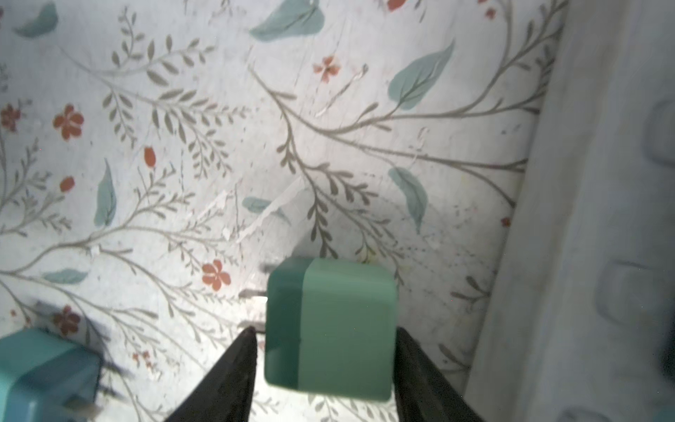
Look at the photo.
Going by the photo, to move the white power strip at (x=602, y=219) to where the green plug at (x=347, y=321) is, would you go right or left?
left

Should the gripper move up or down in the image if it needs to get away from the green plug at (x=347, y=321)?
down

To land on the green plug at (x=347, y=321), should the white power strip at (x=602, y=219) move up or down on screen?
down

